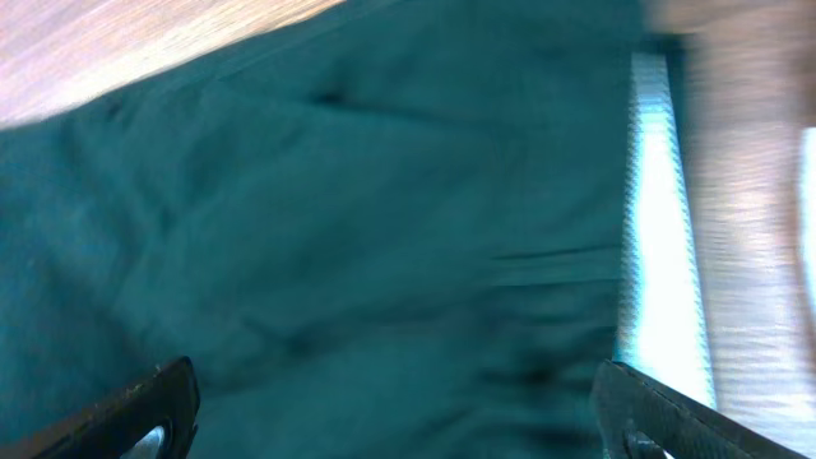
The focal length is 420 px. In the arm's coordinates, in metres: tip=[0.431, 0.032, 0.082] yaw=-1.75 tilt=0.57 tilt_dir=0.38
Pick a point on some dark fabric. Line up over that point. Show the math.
Dark fabric: pixel (319, 214)
Spot straight below the gripper: (472, 315)
Offset right in the image ≈ -0.079 m
Offset up in the image ≈ 0.047 m
Image right, in the arm's axes = (cos(yaw), sin(yaw)) = (cos(-1.75), sin(-1.75)) = (-0.178, -0.984)
Image up, in the arm's axes = (-sin(yaw), cos(yaw)) = (0.984, -0.178)
Move = offset right × image right + offset up × image up = -0.079 × (-0.178, -0.984) + 0.047 × (0.984, -0.178) = (0.060, 0.069) m
New position = tip + move = (0.431, 0.032) + (0.060, 0.069) = (0.491, 0.101) m
Distance to move = √(0.060² + 0.069²) = 0.091 m
Lined up before moving (within 0.02 m)? 0.091 ≥ 0.02, so no
